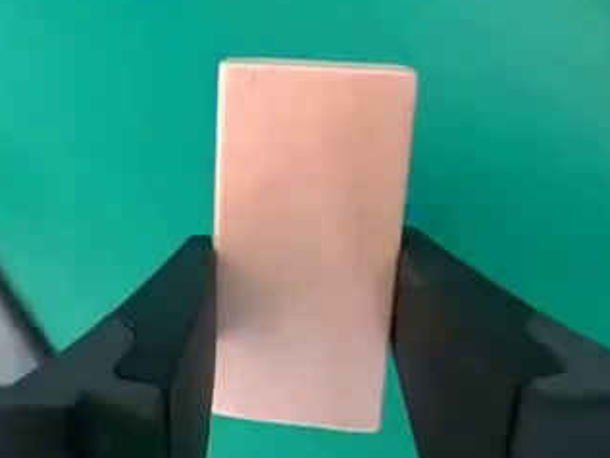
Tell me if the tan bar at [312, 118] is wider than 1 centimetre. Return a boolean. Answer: true
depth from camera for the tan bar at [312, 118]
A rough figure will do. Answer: 9 centimetres, roughly.
